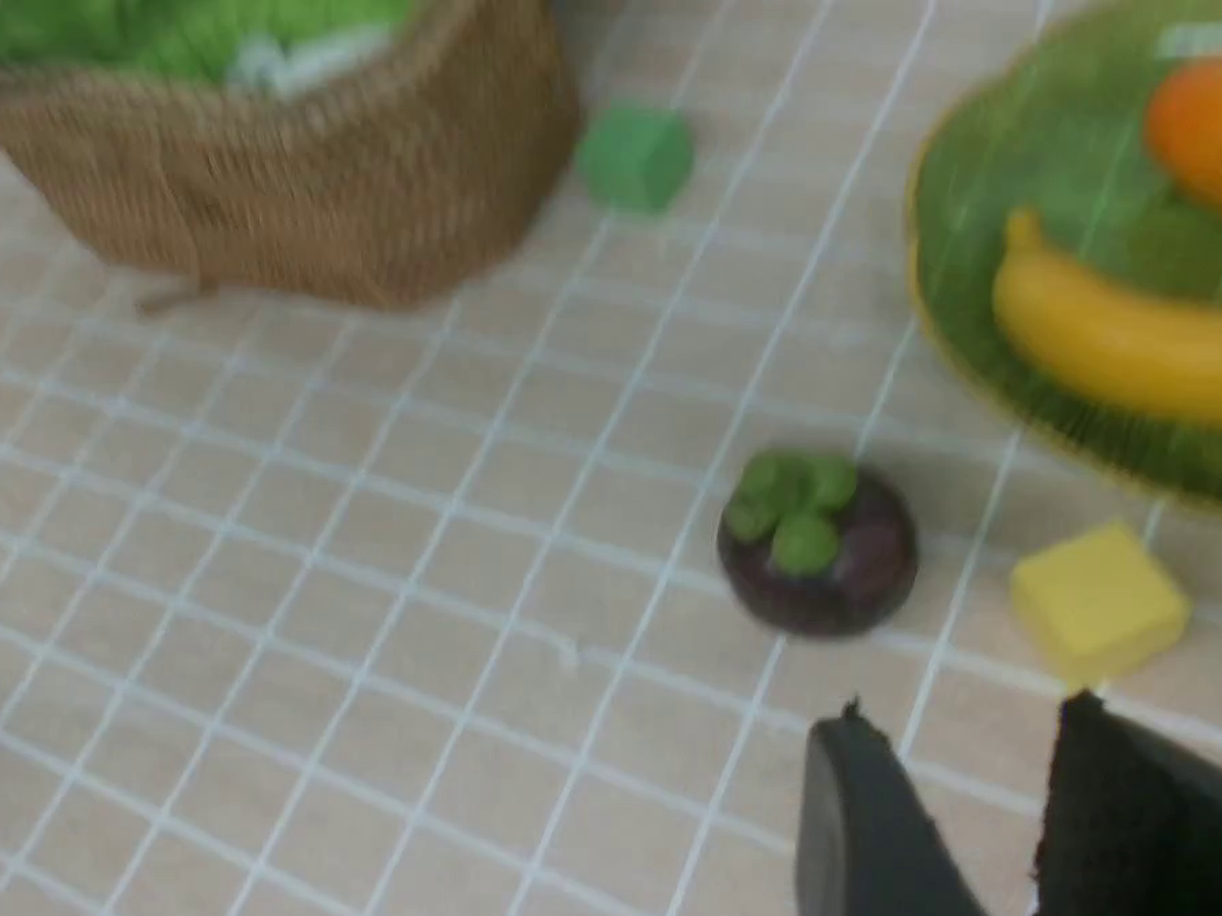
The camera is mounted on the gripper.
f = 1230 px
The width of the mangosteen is 2.4 in.
